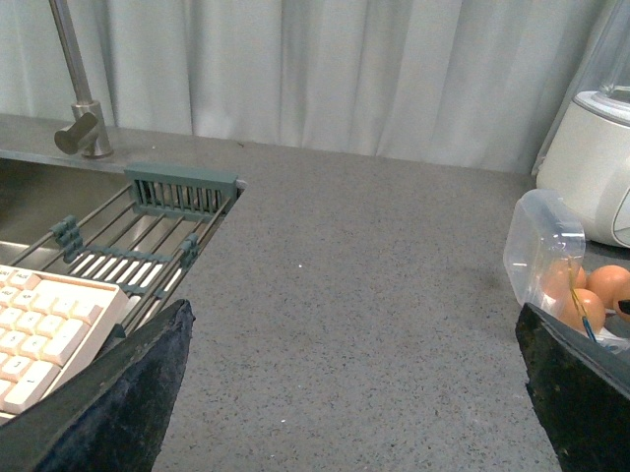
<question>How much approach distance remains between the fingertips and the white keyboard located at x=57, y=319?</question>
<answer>~16.3cm.</answer>
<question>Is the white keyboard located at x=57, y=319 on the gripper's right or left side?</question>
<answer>Left.</answer>
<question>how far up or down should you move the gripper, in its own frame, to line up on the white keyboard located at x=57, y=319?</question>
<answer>14.5cm down.</answer>
